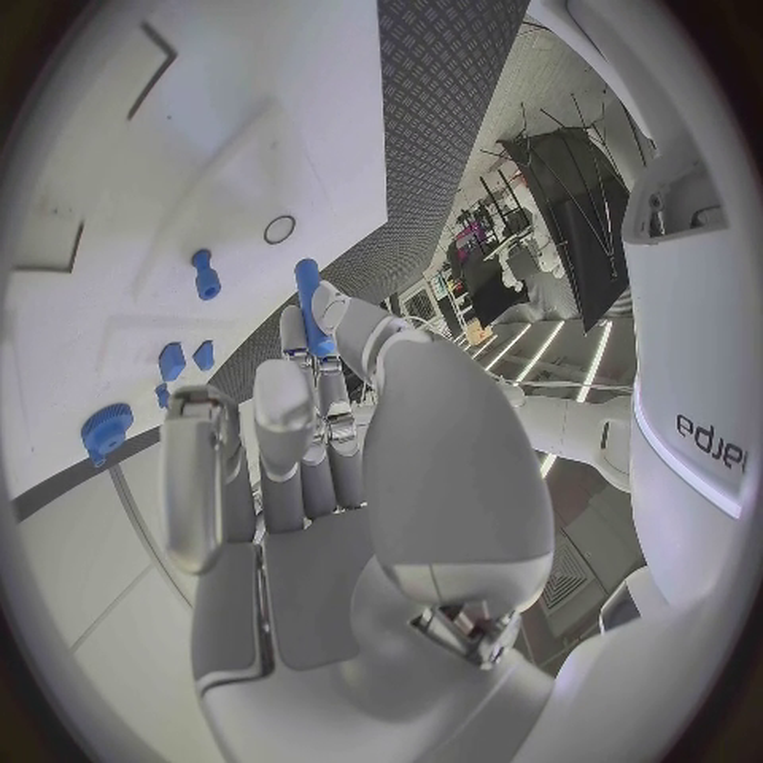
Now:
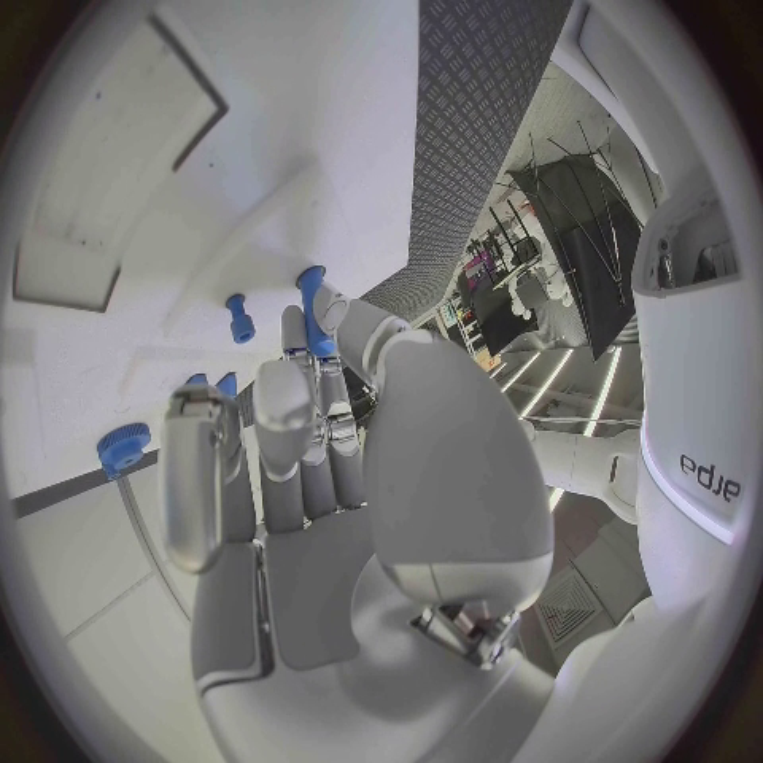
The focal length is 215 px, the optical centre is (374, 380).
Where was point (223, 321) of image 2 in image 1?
[190, 280]
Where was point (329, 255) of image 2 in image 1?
[299, 204]
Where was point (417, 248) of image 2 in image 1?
[397, 210]
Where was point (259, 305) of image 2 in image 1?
[226, 262]
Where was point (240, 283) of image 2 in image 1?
[206, 238]
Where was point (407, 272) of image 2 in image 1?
[389, 236]
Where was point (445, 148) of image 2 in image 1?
[419, 93]
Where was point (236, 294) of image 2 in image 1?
[201, 250]
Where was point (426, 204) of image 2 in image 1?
[403, 154]
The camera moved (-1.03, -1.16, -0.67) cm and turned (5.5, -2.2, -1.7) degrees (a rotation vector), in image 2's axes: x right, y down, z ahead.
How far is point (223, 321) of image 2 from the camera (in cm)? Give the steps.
In image 1: (190, 280)
Lens distortion: too large to triangulate
Depth ≈ 11.6 cm
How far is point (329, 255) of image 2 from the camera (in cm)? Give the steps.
In image 1: (299, 204)
Lens distortion: too large to triangulate
Depth ≈ 13.0 cm
